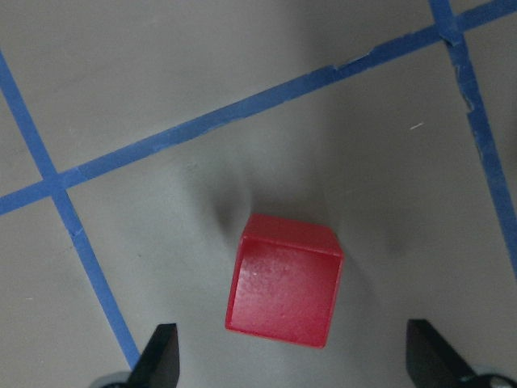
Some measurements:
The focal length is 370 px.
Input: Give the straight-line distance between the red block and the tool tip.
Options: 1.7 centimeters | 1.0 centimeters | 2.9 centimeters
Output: 2.9 centimeters
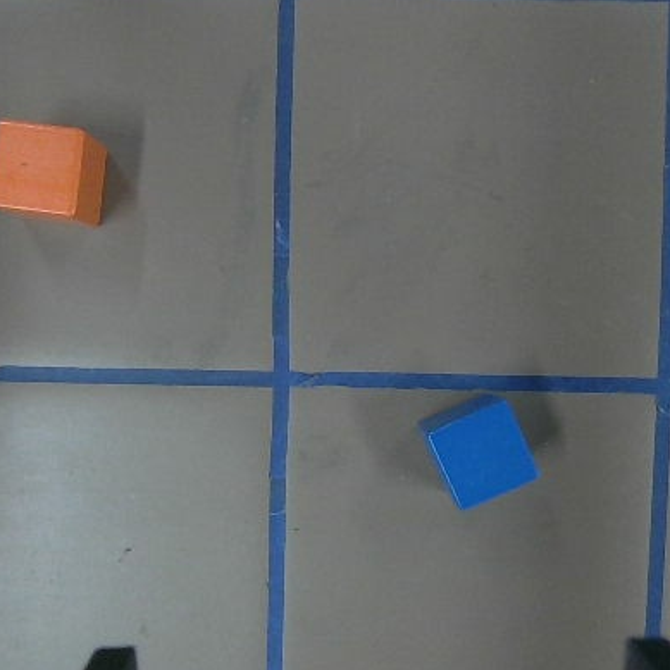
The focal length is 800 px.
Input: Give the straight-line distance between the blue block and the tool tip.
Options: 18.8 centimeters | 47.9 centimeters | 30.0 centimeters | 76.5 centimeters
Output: 30.0 centimeters
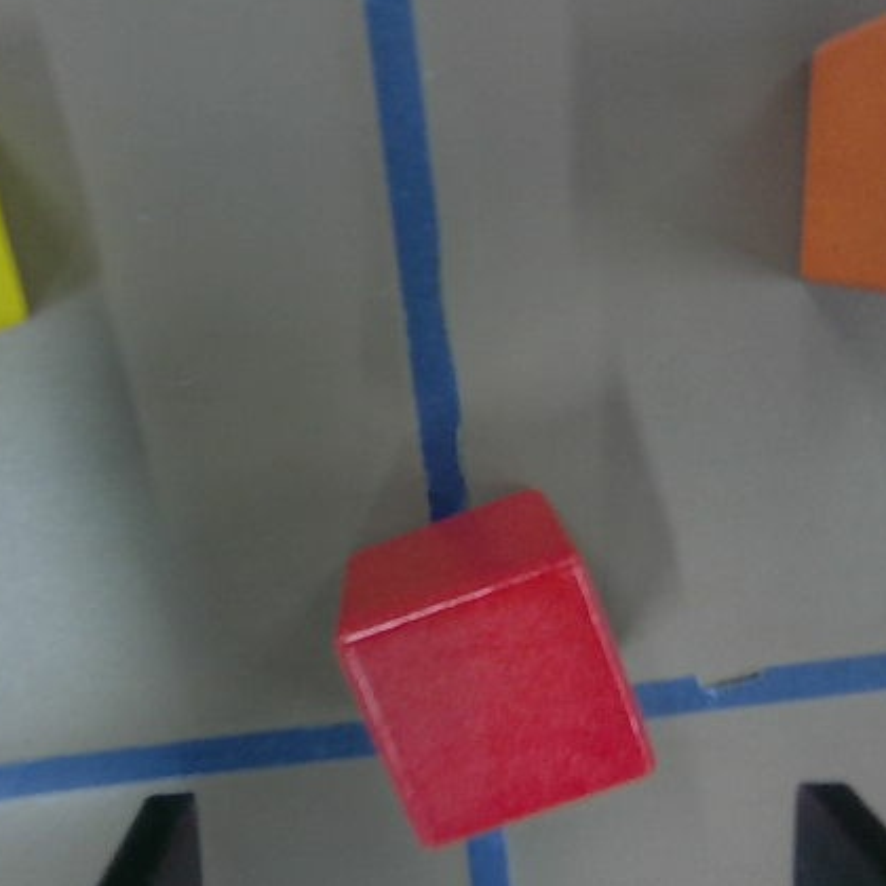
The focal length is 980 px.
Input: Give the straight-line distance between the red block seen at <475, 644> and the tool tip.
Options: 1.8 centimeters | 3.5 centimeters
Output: 3.5 centimeters
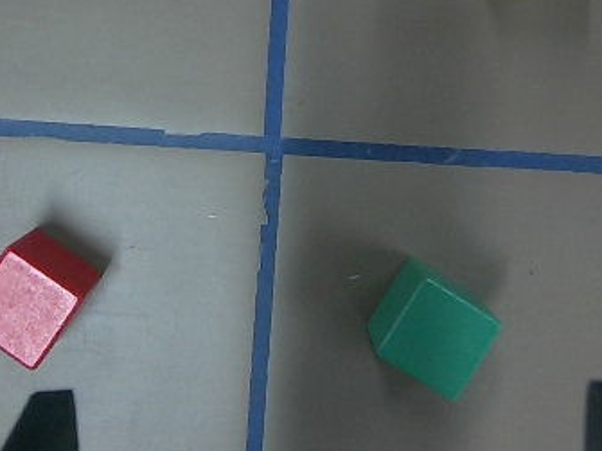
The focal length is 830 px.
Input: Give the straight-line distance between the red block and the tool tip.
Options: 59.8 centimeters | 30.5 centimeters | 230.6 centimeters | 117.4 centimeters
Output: 30.5 centimeters
